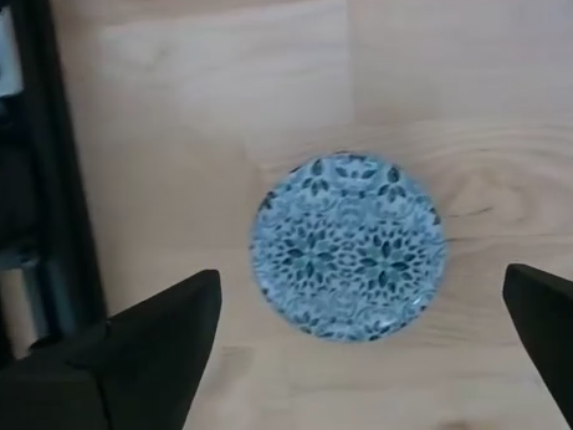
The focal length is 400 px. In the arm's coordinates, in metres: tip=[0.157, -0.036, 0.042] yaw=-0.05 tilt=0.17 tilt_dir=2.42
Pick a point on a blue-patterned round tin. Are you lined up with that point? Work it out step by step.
Blue-patterned round tin: pixel (346, 246)
Where the gripper would land: (362, 257)
Gap right in the image: about -0.005 m
Gap up in the image: about 0.003 m
Image right, in the arm's axes = (cos(yaw), sin(yaw)) = (cos(-0.05), sin(-0.05)) = (0.999, -0.050)
Image up, in the arm's axes = (-sin(yaw), cos(yaw)) = (0.050, 0.999)
Move = gap right * image right + gap up * image up = -0.005 * (0.999, -0.050) + 0.003 * (0.050, 0.999) = (-0.005, 0.003) m
Target = tip + move = (0.157, -0.036) + (-0.005, 0.003) = (0.152, -0.033) m
Distance to move = sqrt((-0.005)^2 + 0.003^2) = 0.006 m
Lined up (within 0.02 m)? 0.006 < 0.02, so yes
